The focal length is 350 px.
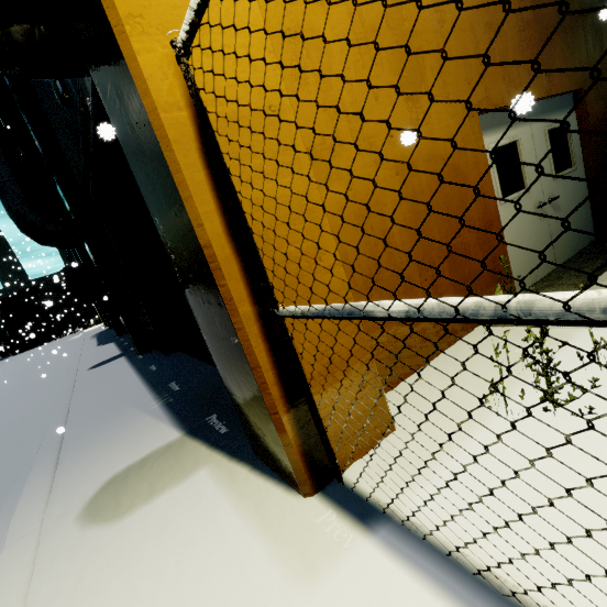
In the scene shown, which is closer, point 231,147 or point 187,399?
point 231,147

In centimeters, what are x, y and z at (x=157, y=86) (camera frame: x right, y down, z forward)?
(-83, -122, 202)

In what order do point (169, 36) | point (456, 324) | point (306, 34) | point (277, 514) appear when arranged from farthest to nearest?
1. point (456, 324)
2. point (306, 34)
3. point (277, 514)
4. point (169, 36)

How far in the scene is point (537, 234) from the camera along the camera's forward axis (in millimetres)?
5432

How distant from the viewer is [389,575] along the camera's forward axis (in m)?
1.78

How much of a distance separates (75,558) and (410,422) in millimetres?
2954

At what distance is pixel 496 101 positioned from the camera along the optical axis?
4653 mm

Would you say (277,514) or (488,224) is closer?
(277,514)

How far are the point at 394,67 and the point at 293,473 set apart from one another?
12.9ft

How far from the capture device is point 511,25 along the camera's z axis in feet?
15.9

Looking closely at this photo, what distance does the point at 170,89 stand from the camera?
6.76 feet

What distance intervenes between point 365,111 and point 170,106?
2.10 m

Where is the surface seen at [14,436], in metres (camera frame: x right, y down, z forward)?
(-6.72, 3.10, 7.88)

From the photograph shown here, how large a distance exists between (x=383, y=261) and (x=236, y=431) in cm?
243

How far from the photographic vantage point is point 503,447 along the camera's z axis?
7.78 feet

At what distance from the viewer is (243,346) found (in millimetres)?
2300

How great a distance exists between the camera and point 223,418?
170 inches

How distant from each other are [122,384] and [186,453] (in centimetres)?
512

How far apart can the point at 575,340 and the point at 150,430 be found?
16.7 feet

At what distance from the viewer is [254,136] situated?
2330mm

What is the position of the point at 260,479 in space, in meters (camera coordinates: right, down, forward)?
(-0.37, 1.49, 2.88)

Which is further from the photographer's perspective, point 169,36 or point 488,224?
point 488,224

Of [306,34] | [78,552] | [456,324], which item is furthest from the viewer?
[456,324]
